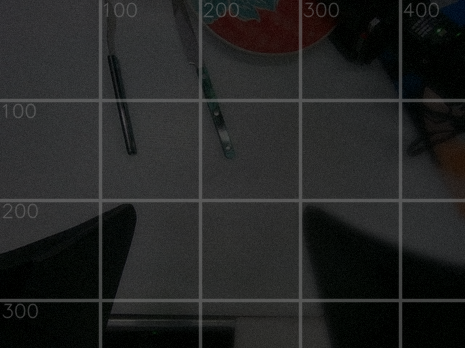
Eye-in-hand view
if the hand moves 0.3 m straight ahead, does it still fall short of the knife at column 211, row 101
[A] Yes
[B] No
[B]
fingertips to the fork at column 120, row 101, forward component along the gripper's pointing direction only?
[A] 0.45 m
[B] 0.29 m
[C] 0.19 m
[C]
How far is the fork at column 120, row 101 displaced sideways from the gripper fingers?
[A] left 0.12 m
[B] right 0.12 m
[A]
